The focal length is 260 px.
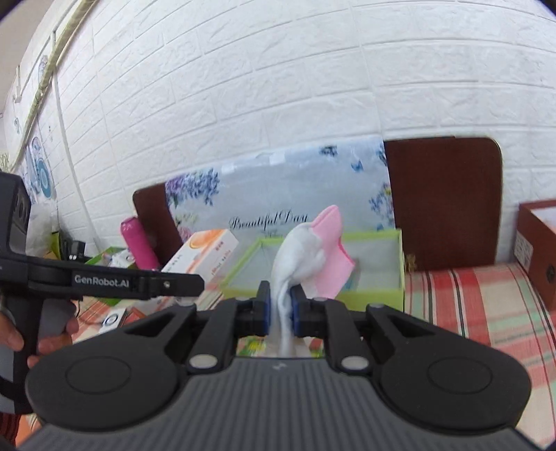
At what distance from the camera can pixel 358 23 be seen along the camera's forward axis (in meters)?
0.312

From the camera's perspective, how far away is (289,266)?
0.463 feet

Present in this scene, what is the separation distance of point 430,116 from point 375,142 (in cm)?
10.8

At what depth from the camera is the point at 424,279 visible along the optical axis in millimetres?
398

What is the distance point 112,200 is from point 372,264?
2.533 ft

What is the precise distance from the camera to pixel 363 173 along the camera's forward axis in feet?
1.315

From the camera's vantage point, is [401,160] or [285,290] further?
[401,160]

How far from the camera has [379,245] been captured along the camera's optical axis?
42.7 cm

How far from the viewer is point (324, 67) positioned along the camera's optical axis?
1.206 feet

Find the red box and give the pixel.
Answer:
(539, 250)

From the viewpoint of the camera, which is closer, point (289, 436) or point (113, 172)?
point (289, 436)

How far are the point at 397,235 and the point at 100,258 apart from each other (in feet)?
3.027

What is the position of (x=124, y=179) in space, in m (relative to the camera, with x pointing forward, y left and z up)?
(0.645, 0.446, 0.132)

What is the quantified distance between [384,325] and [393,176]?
0.363m

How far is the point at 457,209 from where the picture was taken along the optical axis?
36.0 centimetres

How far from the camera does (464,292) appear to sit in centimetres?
32.8

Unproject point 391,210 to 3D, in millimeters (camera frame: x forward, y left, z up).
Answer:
(408, -190, 25)

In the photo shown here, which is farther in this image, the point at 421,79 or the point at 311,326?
the point at 421,79
